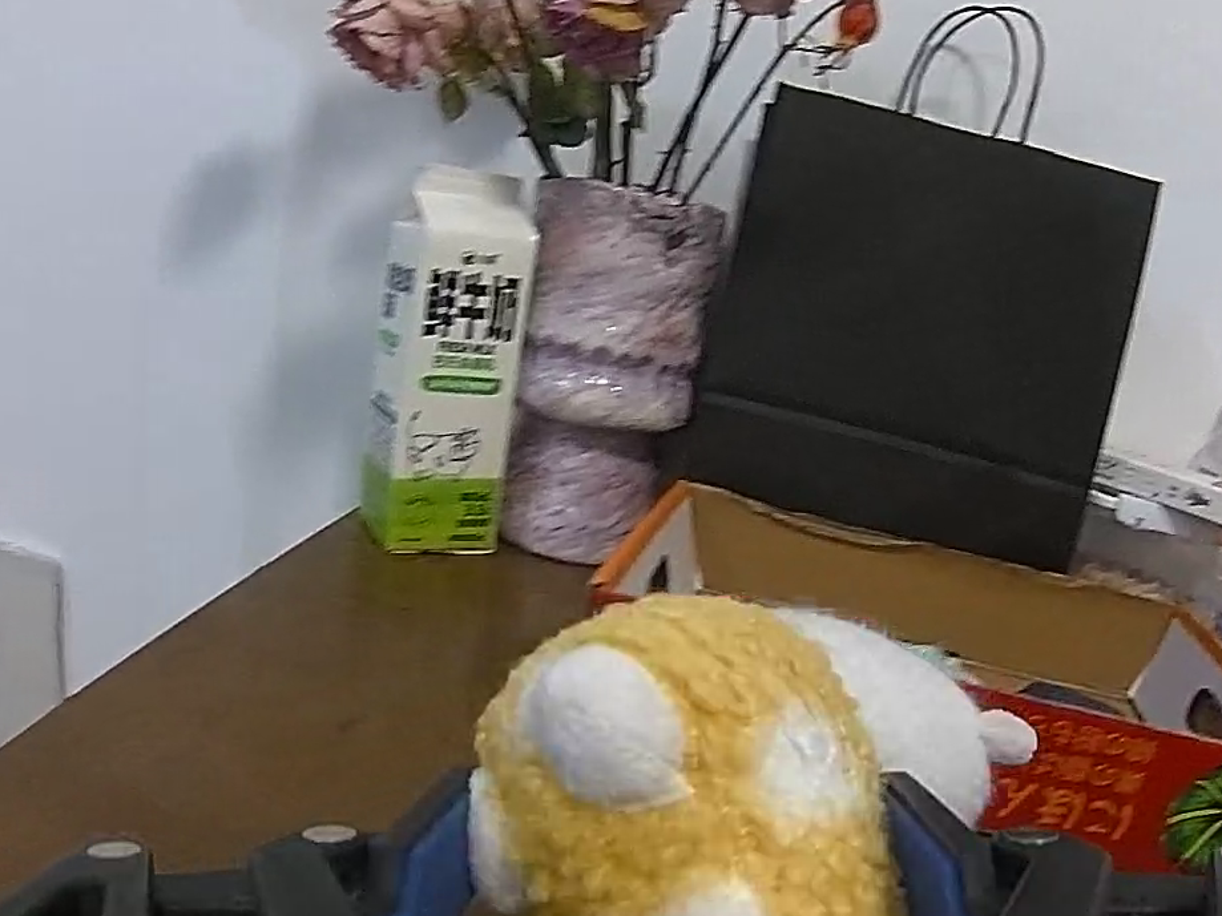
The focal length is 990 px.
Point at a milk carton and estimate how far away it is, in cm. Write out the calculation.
Location: (456, 286)
Endpoints: (419, 550), (472, 172)
Size in the image = sqrt((472 - 419)**2 + (550 - 172)**2) = 382 px
Physical size ~ 23.3 cm
Distance = focal length * physical size / size in the image = 990 * 23.3 / 382 = 60.4 cm
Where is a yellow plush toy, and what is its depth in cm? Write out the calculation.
Location: (677, 785)
Endpoints: (526, 911), (882, 811)
Size in the image = sqrt((882 - 526)**2 + (911 - 811)**2) = 370 px
Physical size ~ 4.7 cm
Distance = focal length * physical size / size in the image = 990 * 4.7 / 370 = 12.6 cm
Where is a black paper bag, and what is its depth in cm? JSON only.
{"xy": [922, 310], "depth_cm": 57.9}
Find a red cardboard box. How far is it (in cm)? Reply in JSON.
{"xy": [1165, 754], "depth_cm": 36.4}
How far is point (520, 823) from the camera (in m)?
0.120
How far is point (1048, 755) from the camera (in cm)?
37.3
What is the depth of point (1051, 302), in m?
0.563
